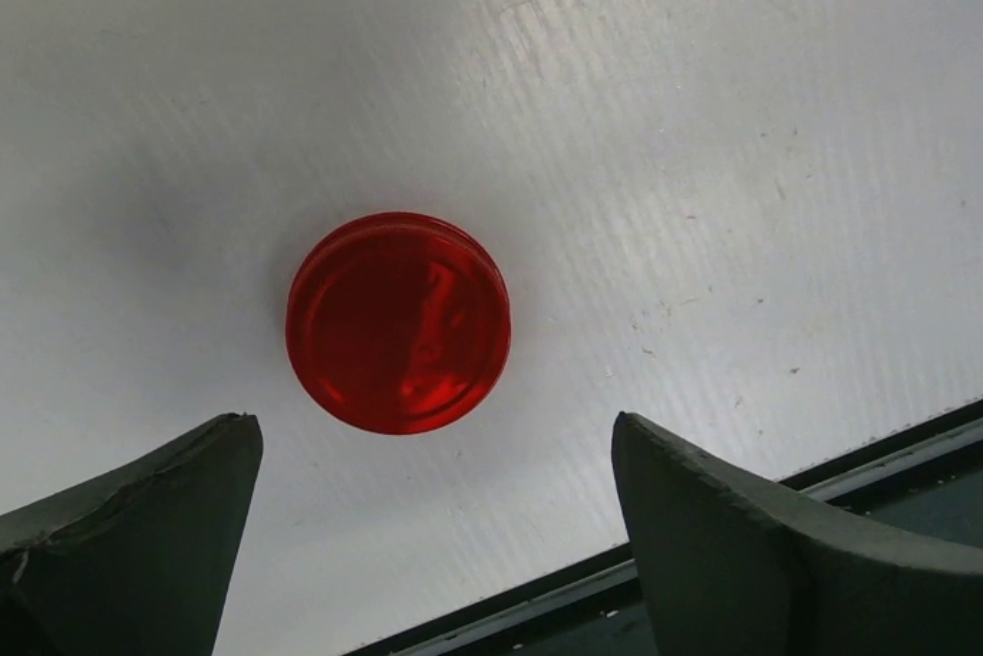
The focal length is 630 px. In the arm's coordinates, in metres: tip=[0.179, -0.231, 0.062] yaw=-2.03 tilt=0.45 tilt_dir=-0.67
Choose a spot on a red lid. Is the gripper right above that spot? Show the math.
Red lid: at (398, 307)
Spot straight below the gripper: (423, 370)
Error right in the picture ≈ -0.006 m
Error up in the picture ≈ 0.019 m
Picture right, in the arm's axes = (cos(yaw), sin(yaw)) = (cos(-2.03), sin(-2.03)) = (-0.443, -0.896)
Picture up, in the arm's axes = (-sin(yaw), cos(yaw)) = (0.896, -0.443)
Move = error right · picture right + error up · picture up = -0.006 · (-0.443, -0.896) + 0.019 · (0.896, -0.443) = (0.020, -0.003) m
Target = tip + move = (0.179, -0.231) + (0.020, -0.003) = (0.199, -0.234) m
Distance to move = √(0.020² + (-0.003)²) = 0.02022 m
Lined up (within 0.02 m)? 0.02022 ≥ 0.02, so no
